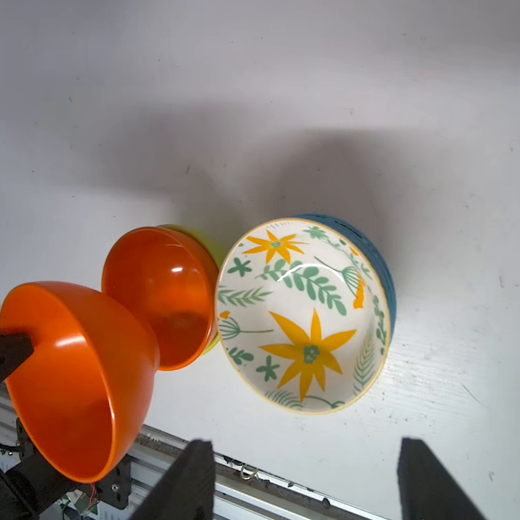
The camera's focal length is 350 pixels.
gripper lateral delta to the orange bowl seen at column 81, row 385 (centimeters) ... left 15.4
the floral bowl seen at column 305, row 299 camera range (centimeters) ... 27.1
gripper approach distance the orange bowl seen at column 81, row 385 (centimeters) ... 11.4
